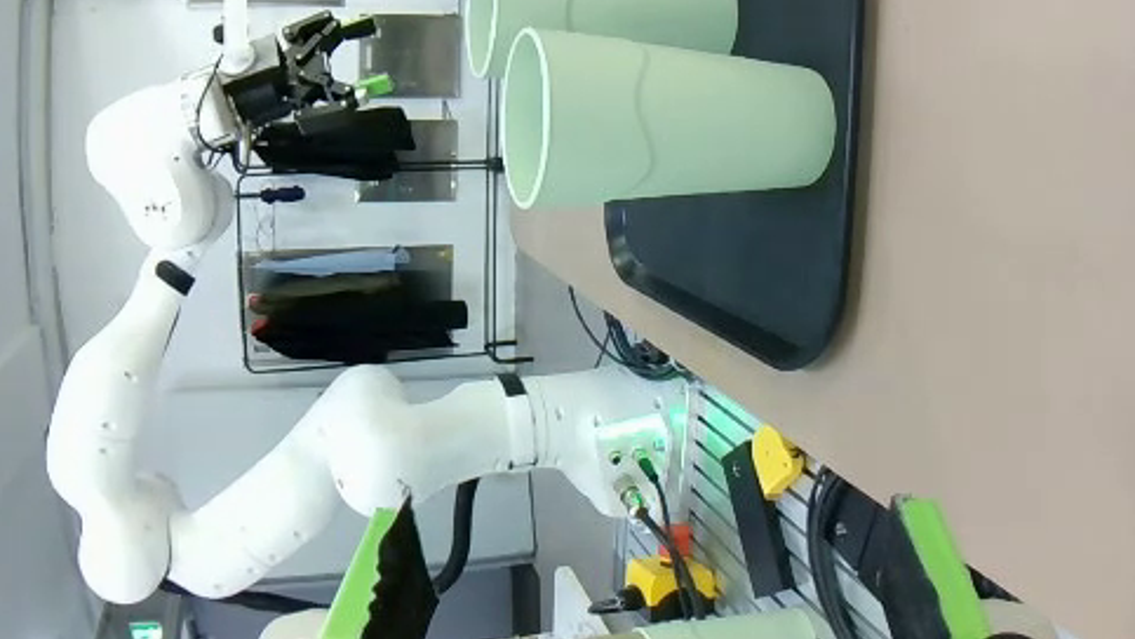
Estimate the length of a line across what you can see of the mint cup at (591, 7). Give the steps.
Actual size ≈ 17.2 cm
Endpoints: (466, 7), (736, 7)
Size in the image = 736 - 466 = 270 px
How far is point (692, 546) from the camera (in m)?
0.932
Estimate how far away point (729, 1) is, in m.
0.516
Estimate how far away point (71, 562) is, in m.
3.508
